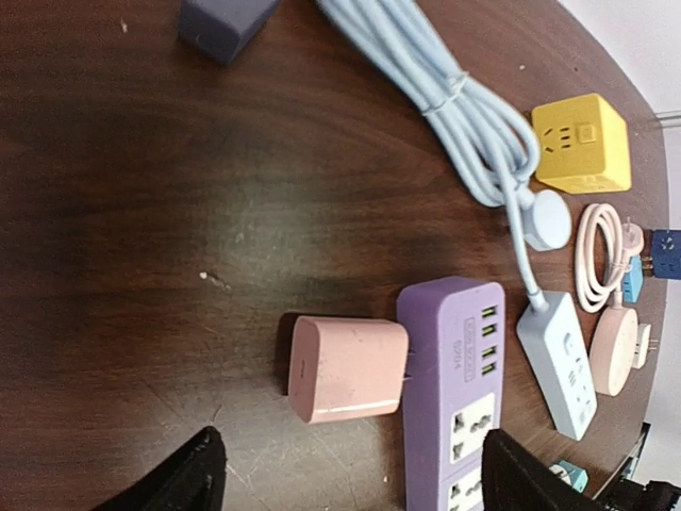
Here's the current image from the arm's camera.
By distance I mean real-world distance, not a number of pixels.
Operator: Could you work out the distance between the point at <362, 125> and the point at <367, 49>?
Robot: approx. 3.7 centimeters
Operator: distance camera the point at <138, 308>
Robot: approx. 11.9 centimeters
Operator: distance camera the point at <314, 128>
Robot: approx. 15.0 centimeters
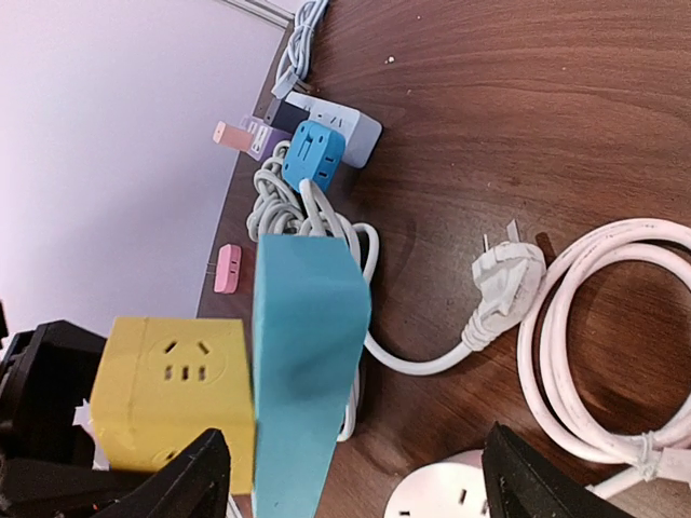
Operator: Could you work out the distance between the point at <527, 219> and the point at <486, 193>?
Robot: approx. 3.2 centimeters
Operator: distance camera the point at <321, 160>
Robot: approx. 26.7 centimeters
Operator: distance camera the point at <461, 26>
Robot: approx. 23.2 centimeters
